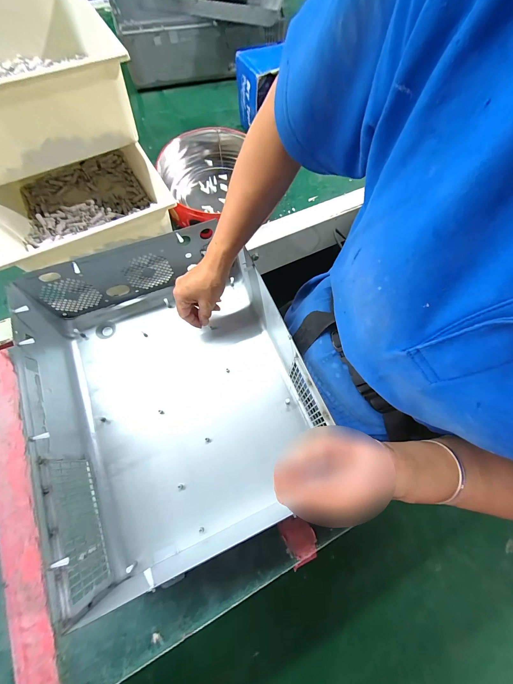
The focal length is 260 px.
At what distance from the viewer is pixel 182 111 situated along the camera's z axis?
2.359ft

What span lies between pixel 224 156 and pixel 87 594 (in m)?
0.824

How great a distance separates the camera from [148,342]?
1.514 ft

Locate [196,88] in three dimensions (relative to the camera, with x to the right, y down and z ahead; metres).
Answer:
(-0.155, -0.674, 0.770)

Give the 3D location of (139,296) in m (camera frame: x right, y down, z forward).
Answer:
(-0.209, -0.075, 0.491)

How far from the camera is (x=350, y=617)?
0.751m

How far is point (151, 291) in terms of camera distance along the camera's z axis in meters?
0.495

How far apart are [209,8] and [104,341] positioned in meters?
0.787

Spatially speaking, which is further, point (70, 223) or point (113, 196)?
point (113, 196)

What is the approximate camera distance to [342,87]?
0.203 m

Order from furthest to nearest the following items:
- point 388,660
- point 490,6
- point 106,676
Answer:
point 388,660 > point 106,676 > point 490,6

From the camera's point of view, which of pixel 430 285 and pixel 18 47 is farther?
pixel 18 47

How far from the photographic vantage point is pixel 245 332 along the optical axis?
46.3 centimetres

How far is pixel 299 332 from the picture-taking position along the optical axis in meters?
0.358

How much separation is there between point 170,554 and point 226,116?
0.943 meters

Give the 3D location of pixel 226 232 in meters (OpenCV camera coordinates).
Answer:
(-0.036, -0.136, 0.349)

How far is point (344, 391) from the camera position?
12.17 inches

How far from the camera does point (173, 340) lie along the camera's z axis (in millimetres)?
469

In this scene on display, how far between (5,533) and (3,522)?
0.014m

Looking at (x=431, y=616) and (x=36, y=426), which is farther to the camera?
(x=431, y=616)

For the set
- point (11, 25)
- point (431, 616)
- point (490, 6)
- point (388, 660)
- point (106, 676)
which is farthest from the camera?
point (388, 660)

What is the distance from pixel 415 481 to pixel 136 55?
1.016 meters

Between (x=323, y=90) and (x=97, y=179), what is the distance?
590 mm
